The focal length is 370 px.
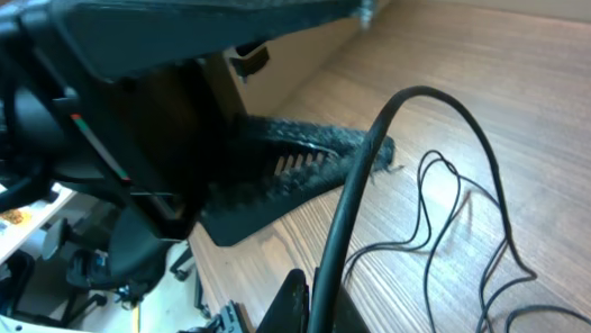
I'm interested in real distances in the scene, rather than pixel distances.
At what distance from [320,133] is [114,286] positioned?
7.416 feet

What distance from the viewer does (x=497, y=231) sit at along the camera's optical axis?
0.45 meters

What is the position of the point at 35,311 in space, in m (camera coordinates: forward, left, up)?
(2.327, 1.579, -0.876)

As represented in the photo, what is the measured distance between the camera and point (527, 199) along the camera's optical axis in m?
0.45

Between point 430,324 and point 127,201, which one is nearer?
point 127,201

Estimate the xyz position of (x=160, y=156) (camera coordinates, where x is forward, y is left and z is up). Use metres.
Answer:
(0.132, 0.048, 0.004)

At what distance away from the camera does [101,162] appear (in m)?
0.13

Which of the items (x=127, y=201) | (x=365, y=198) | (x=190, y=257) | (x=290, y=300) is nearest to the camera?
(x=290, y=300)

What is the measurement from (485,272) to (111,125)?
452 millimetres

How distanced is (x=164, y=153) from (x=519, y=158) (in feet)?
1.66

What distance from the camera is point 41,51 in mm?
98

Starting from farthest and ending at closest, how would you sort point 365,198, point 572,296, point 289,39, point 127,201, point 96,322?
point 96,322
point 289,39
point 365,198
point 572,296
point 127,201

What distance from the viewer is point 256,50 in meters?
0.20

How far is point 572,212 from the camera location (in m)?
0.41

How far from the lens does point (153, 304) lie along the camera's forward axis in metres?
2.11

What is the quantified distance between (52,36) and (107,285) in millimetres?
2229

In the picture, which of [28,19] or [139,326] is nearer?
[28,19]

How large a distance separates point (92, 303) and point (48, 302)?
23.7cm

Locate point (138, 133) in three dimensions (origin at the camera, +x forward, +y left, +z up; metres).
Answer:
(0.122, 0.051, 0.011)

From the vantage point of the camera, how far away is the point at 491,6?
2.244ft

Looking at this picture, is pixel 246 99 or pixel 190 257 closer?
pixel 246 99

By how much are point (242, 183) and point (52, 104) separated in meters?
0.07

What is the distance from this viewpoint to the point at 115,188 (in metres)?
0.14
